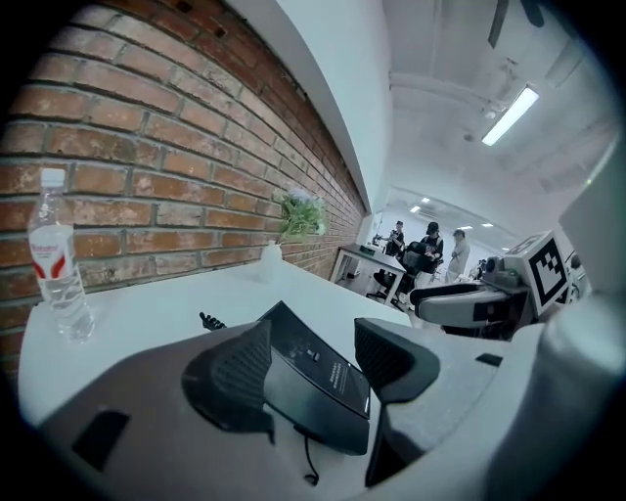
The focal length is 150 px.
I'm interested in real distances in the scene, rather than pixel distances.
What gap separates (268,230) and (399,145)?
11.312ft

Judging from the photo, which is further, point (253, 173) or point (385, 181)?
point (385, 181)

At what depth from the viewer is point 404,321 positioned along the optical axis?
431 mm

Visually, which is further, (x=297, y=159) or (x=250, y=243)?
(x=297, y=159)

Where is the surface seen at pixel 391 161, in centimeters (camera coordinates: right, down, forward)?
(160.7, -183.3, 264.3)

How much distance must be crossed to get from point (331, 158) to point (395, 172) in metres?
2.61

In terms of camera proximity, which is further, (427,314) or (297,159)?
(297,159)

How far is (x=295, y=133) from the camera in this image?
0.51 m

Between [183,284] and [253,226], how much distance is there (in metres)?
0.29

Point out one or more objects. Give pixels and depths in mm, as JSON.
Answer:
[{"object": "phone", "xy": [317, 377], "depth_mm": 139}]

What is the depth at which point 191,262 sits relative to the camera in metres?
0.33

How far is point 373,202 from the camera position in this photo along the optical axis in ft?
7.96

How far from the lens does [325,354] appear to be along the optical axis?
177mm

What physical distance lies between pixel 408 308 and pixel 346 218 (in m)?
1.99

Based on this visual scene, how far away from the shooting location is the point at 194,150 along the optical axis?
9.61 inches

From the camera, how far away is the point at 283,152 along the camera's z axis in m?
0.49

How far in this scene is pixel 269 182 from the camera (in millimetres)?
499

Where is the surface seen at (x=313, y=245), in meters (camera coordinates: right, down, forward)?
(-0.011, -0.029, 1.058)
